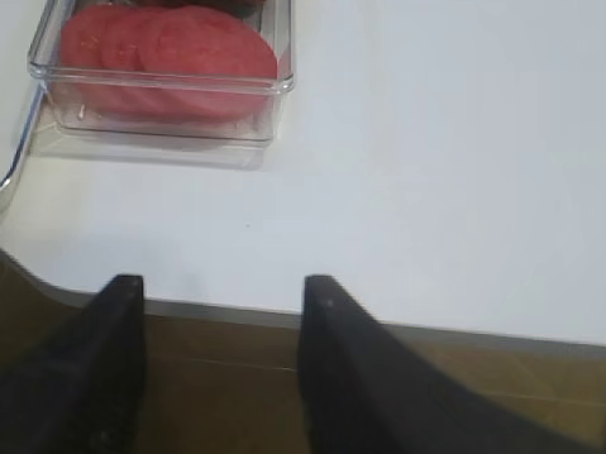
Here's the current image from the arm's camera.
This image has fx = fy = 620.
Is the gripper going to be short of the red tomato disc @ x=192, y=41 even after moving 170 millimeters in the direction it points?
yes
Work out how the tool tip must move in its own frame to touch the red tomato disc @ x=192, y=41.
1.6 centimeters to the left, 2.2 centimeters up, 23.7 centimeters forward
